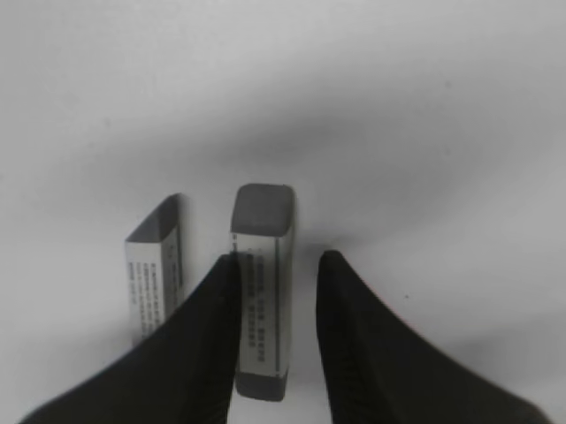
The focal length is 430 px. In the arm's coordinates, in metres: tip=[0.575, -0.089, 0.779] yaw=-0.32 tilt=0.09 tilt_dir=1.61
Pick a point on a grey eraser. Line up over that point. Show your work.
Grey eraser: pixel (263, 292)
Going straight down, the gripper lands at: (280, 286)
Error right in the picture ~ -0.005 m
Error up in the picture ~ -0.002 m
Picture right, in the arm's axes = (cos(yaw), sin(yaw)) = (cos(-0.32), sin(-0.32)) = (0.949, -0.315)
Picture up, in the arm's axes = (-sin(yaw), cos(yaw)) = (0.315, 0.949)
Move = error right * picture right + error up * picture up = -0.005 * (0.949, -0.315) + (-0.002) * (0.315, 0.949) = (-0.005, 0.000) m
Goal = tip + move = (0.575, -0.089) + (-0.005, 0.000) = (0.570, -0.089) m
Length of the move = sqrt((-0.005)**2 + 0.000**2) = 0.005 m
Lined up before the move (within 0.02 m)? 0.005 < 0.02, so yes
